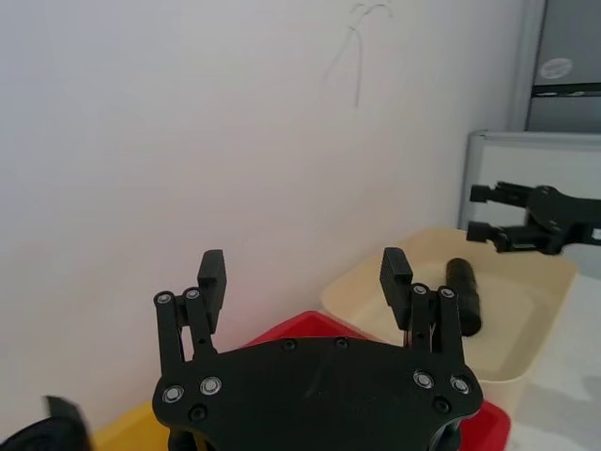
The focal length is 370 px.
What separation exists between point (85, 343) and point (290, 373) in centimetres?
34.4

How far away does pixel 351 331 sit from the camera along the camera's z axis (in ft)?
1.394

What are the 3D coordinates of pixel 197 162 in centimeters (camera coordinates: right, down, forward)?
(-11.3, -7.4, 40.5)

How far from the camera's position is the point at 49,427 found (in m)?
0.207

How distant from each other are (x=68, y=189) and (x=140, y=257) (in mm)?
97

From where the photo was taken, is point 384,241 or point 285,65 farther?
point 384,241

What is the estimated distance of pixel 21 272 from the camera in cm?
31.4

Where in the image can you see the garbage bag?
(462,296)

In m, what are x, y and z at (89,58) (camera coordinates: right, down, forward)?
(-0.181, -0.147, 0.314)

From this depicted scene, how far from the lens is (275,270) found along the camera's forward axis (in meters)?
0.526

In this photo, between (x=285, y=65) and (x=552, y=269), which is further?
(x=552, y=269)

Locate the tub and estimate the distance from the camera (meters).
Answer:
(527,309), 0.559 meters

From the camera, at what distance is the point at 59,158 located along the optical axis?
0.315 m

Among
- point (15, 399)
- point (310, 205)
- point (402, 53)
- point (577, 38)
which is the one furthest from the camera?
point (577, 38)

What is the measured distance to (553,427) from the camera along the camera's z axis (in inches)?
14.74

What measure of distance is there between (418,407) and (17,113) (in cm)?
34.8

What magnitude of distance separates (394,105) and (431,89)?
4.88 inches

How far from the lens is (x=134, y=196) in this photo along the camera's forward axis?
36.7 cm

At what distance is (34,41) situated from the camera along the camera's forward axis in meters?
0.286
